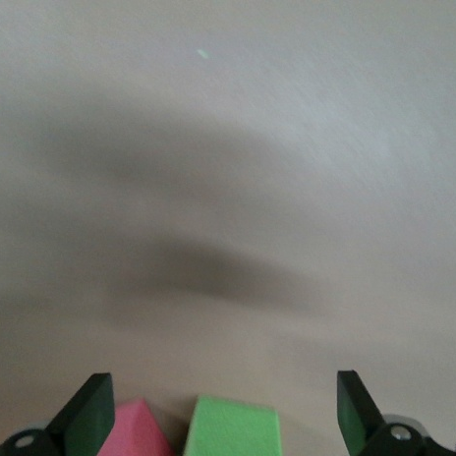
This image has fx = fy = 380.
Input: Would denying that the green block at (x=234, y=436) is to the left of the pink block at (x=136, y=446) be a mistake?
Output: No
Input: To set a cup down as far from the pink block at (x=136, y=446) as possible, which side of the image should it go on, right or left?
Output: Right
